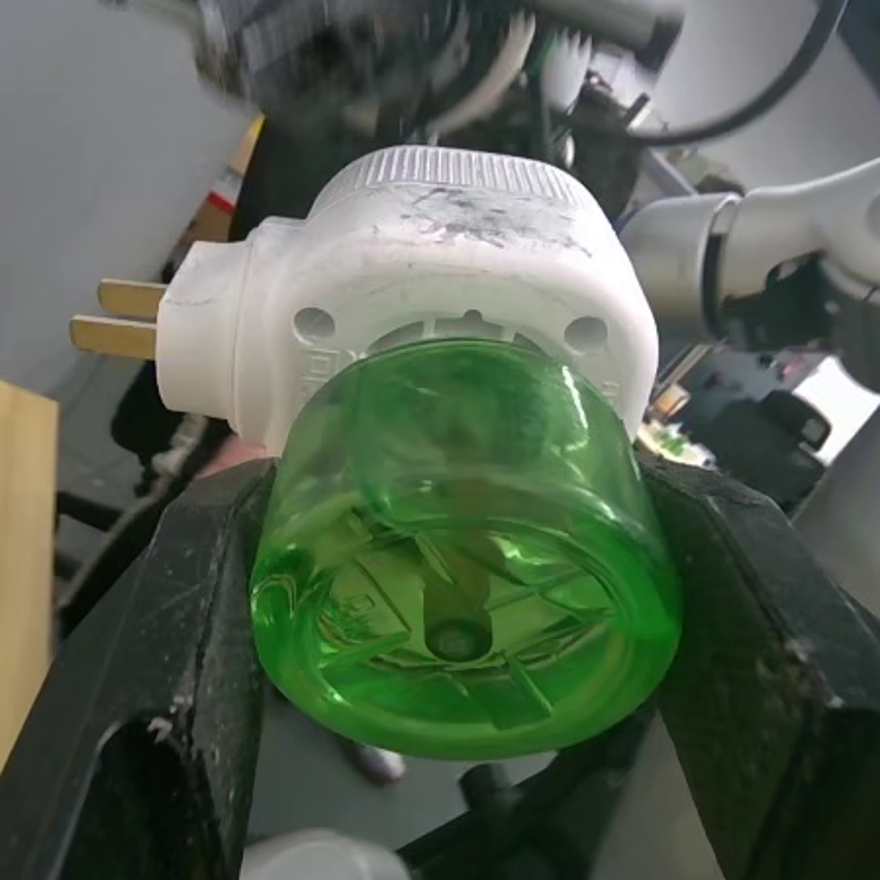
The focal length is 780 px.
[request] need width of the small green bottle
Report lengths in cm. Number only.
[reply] 4.0
